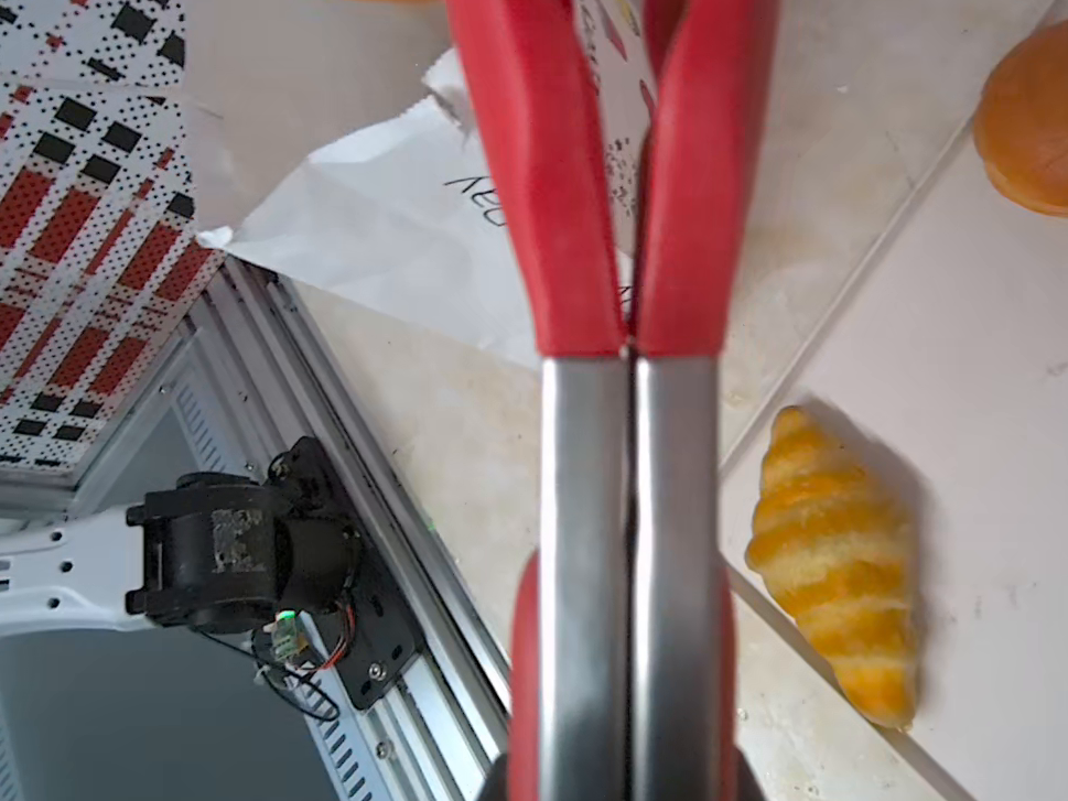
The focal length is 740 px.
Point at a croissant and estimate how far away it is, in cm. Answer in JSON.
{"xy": [828, 553], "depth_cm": 35.9}
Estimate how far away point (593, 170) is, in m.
0.062
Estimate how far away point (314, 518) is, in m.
0.537
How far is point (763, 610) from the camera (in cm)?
41.4
